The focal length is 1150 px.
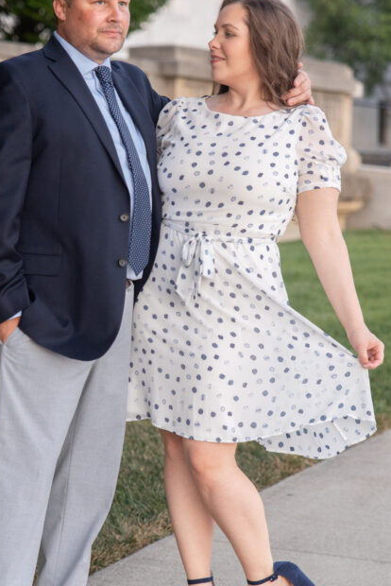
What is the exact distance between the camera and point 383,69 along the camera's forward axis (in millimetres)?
44974

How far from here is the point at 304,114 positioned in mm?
3511

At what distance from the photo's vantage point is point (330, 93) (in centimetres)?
1717

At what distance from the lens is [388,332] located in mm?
8478

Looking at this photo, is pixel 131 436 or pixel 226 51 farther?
pixel 131 436

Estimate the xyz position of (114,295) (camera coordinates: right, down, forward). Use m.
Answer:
(-0.23, 0.01, 3.24)

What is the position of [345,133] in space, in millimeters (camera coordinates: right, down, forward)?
(2260, -2405, 17555)

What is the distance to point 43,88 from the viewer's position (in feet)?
10.4

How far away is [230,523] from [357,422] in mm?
519

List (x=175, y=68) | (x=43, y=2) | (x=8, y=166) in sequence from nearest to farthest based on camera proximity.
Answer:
(x=8, y=166) < (x=175, y=68) < (x=43, y=2)

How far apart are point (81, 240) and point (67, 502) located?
2.60ft

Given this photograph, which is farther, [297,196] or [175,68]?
[175,68]

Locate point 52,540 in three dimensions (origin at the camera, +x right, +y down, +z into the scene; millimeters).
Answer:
(-423, 731, 3405)

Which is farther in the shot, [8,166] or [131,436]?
[131,436]

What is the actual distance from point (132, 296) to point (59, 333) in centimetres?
35

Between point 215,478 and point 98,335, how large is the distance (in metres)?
0.58

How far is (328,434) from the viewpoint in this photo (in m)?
3.65

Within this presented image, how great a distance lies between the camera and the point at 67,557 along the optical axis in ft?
11.2

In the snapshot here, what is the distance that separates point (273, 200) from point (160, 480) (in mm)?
2146

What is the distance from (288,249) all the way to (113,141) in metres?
10.6

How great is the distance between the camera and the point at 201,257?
3.35m

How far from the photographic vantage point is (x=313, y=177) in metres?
3.51

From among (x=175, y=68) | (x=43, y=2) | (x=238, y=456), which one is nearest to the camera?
(x=238, y=456)
